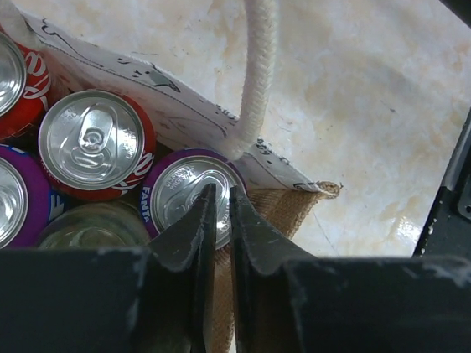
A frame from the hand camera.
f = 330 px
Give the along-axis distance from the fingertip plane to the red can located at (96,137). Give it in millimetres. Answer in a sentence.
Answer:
Measured along the approach axis, the fingertips are short of the red can located at (96,137) by 36 millimetres.
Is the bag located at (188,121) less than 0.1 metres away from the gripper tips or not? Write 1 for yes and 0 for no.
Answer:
1
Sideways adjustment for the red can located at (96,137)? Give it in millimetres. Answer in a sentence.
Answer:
The left/right displacement of the red can located at (96,137) relative to the tool tip is 68 millimetres left.
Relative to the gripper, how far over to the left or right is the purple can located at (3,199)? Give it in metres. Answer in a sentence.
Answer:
The horizontal offset in the image from the tool tip to the purple can located at (3,199) is 0.110 metres left.
